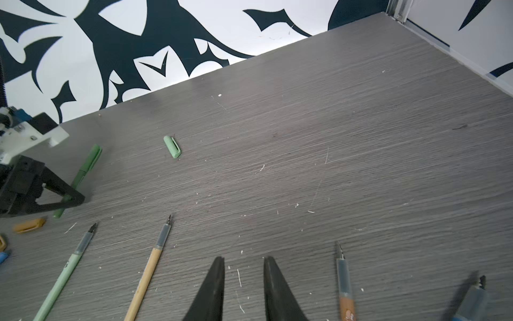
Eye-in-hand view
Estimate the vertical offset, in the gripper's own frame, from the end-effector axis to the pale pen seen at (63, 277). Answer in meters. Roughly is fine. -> 0.17 meters down.
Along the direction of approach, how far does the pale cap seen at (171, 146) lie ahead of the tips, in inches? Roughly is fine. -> About 10 inches.
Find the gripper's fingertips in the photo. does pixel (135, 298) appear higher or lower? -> Lower.
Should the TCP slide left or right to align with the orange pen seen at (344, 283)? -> Right.
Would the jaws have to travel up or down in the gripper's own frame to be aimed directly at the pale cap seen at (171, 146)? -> Down.
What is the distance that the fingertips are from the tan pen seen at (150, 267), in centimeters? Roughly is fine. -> About 19 centimeters.
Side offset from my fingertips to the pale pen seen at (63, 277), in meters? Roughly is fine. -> 0.26 meters left.
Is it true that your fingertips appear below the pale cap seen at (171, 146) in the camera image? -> Yes.
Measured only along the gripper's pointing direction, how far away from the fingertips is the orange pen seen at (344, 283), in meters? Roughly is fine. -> About 0.04 meters.
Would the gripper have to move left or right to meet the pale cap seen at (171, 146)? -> Left.
